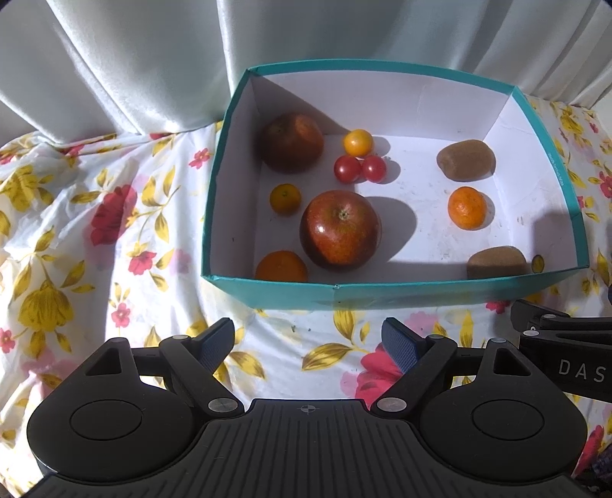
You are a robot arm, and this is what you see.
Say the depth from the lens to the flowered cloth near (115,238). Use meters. 0.304 meters
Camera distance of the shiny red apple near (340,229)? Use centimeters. 22.2 centimeters
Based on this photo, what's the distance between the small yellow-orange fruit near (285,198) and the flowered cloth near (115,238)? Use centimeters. 22.8 centimeters
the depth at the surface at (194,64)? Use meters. 0.250 meters
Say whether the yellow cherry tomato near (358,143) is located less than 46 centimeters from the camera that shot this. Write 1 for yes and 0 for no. 1
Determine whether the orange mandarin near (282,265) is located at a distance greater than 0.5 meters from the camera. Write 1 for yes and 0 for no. 0
